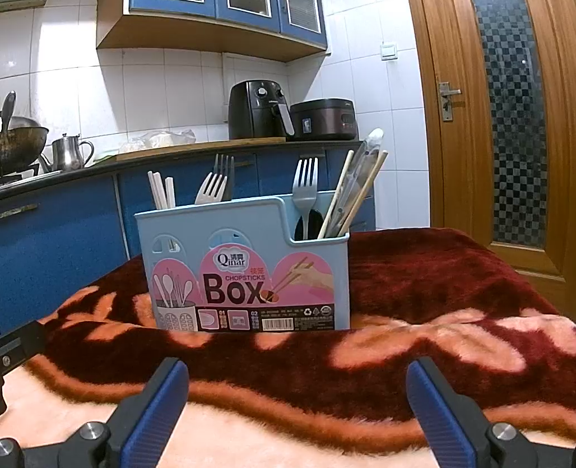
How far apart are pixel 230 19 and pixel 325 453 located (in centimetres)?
142.4

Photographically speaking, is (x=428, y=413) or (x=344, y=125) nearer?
(x=428, y=413)

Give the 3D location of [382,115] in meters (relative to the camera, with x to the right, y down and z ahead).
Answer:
(0.453, -0.581, 1.555)

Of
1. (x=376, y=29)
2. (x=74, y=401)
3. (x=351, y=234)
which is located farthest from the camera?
(x=376, y=29)

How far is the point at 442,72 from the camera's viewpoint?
1.302 m

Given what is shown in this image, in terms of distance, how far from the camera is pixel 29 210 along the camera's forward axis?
1.942ft

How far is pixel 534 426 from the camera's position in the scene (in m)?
0.125

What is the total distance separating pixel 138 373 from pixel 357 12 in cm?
182.1

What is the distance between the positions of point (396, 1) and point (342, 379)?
1.735 meters

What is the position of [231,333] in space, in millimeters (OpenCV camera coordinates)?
(-48, 83, 278)

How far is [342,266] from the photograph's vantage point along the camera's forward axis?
0.274 meters

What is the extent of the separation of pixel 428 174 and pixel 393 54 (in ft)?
1.988

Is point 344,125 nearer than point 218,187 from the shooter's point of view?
No

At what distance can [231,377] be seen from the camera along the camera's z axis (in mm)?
213

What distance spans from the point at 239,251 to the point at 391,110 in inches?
58.48

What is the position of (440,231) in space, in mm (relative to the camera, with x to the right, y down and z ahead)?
(238, -7, 501)

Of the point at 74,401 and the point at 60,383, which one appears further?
the point at 60,383

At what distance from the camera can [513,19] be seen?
1.010m

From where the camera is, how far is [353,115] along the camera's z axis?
1.559m

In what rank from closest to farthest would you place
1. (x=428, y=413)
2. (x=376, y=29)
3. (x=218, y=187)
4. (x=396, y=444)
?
(x=428, y=413) < (x=396, y=444) < (x=218, y=187) < (x=376, y=29)

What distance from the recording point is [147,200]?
2.684 ft

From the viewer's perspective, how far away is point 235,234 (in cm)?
27.3

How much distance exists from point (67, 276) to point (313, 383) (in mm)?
702
